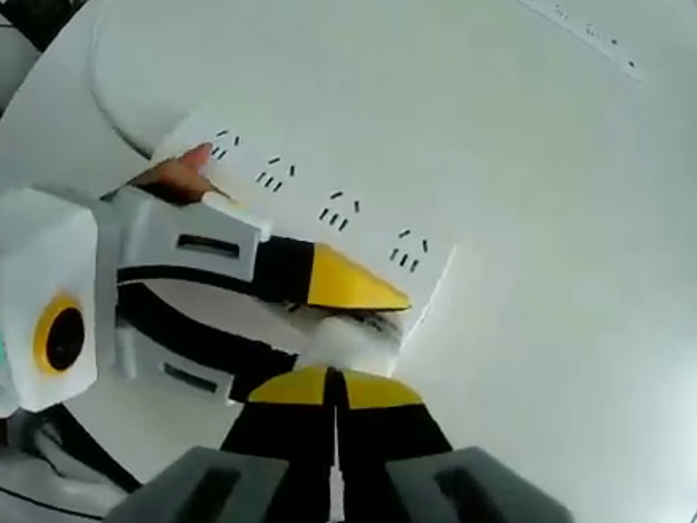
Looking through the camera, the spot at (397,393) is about 9.5 cm away.
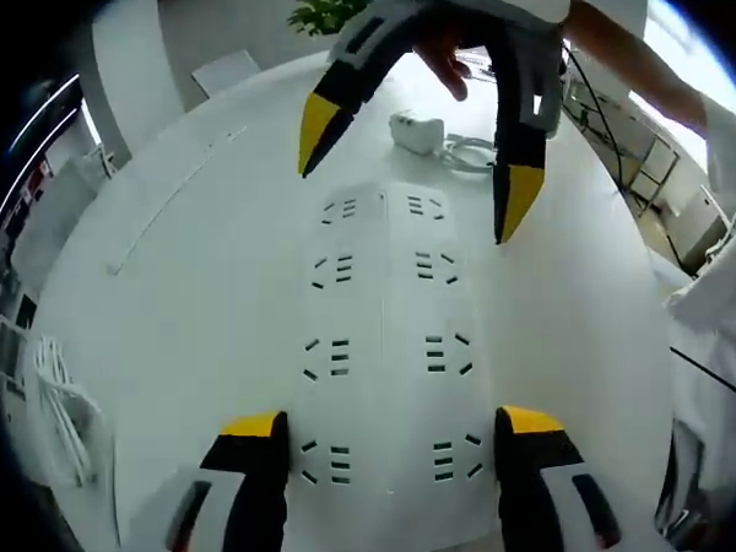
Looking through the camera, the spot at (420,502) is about 6.8 cm away.
